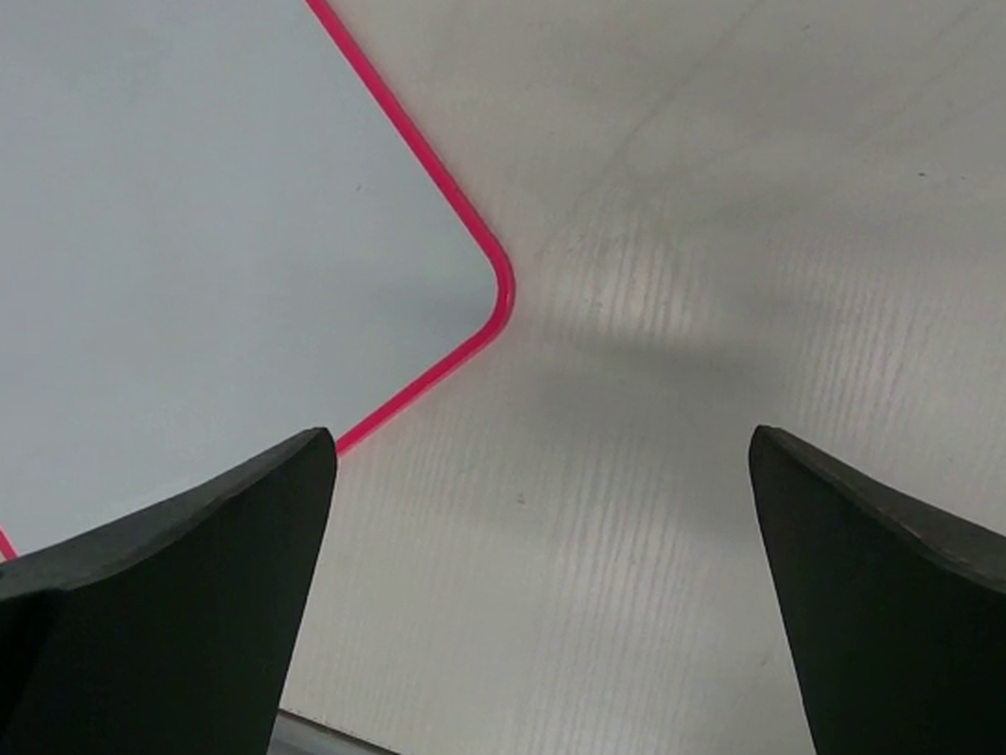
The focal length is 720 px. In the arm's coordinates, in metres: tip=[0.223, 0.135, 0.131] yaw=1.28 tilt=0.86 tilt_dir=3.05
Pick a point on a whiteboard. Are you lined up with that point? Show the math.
Whiteboard: pixel (217, 250)
Spot straight below the gripper: (617, 396)
Gap right in the image ≈ -0.166 m
Gap up in the image ≈ 0.058 m
Image right, in the arm's axes = (cos(yaw), sin(yaw)) = (cos(1.28), sin(1.28)) = (0.287, 0.958)
Image up, in the arm's axes = (-sin(yaw), cos(yaw)) = (-0.958, 0.287)
Move = gap right · image right + gap up · image up = -0.166 · (0.287, 0.958) + 0.058 · (-0.958, 0.287) = (-0.103, -0.142) m
New position = tip + move = (0.223, 0.135) + (-0.103, -0.142) = (0.120, -0.007) m
Distance to move = √((-0.103)² + (-0.142)²) = 0.175 m
Lined up (within 0.02 m)? 0.175 ≥ 0.02, so no
